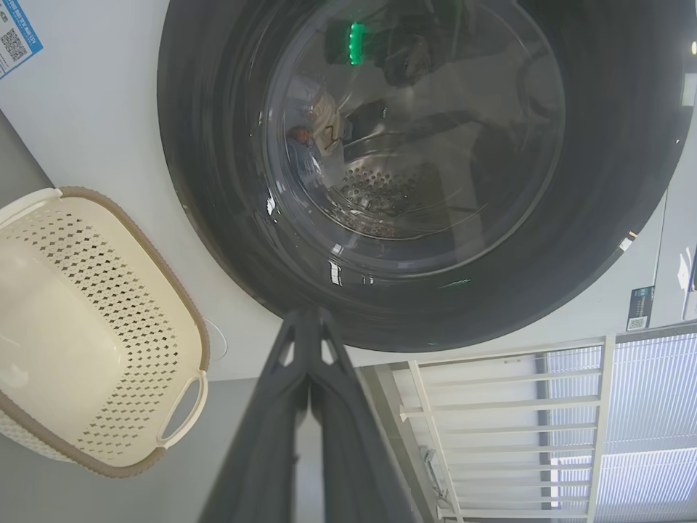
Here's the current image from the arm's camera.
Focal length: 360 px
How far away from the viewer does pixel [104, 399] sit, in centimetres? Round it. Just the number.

45

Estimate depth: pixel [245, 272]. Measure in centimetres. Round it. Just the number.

40

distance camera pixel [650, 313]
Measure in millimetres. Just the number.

412

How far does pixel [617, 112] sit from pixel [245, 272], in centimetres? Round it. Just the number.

37

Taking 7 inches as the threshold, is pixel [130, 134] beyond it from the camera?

Yep

